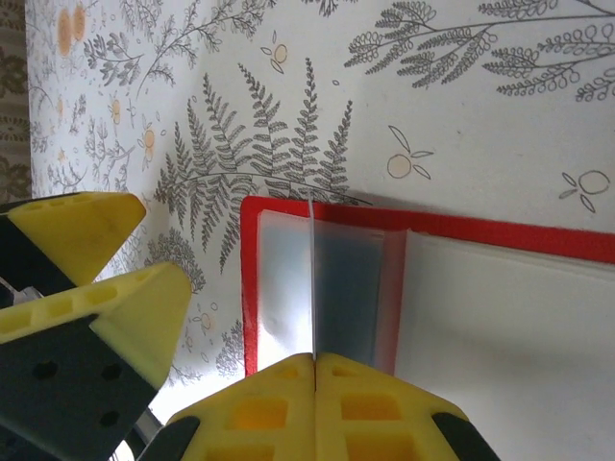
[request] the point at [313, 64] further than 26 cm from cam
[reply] nope
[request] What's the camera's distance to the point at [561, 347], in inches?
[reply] 3.7 in, roughly.
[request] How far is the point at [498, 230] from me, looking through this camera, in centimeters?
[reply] The camera is 10.1 cm from the point at [498, 230].
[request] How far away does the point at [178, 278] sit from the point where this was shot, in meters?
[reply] 0.138 m from the camera.
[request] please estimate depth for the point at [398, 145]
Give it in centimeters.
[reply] Close to 12.2 cm.
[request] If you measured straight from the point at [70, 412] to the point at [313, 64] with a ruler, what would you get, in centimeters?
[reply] ~14.2 cm
